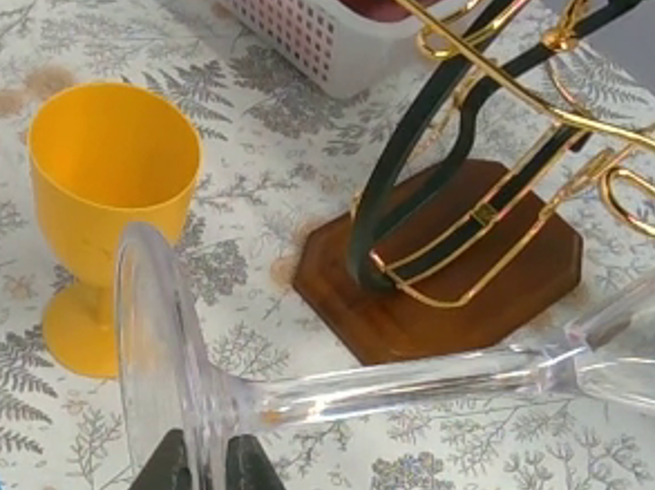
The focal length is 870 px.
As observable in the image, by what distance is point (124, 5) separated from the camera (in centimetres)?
73.3

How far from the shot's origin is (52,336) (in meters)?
0.522

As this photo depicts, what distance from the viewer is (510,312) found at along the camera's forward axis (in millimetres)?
624

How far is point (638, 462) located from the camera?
580 millimetres

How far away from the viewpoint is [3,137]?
24.15 inches

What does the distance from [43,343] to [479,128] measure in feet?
1.322

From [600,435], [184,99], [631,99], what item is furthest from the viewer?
[631,99]

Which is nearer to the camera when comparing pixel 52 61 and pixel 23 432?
pixel 23 432

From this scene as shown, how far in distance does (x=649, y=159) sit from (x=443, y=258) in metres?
0.303

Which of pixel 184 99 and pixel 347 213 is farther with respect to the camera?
pixel 184 99

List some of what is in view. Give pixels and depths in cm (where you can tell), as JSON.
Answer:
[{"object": "wine glass", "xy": [486, 377]}, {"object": "rack", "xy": [452, 265]}, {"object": "orange goblet", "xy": [106, 184], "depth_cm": 47.4}]

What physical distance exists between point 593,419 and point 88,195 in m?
0.359

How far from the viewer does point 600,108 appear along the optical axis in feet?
2.628

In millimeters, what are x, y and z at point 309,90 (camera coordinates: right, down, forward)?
(-16, -123, 722)

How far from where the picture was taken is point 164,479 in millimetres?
112

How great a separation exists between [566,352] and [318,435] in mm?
378

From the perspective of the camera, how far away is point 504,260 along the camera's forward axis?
24.87 inches

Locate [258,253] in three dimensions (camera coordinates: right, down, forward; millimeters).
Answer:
(-49, 7, 606)
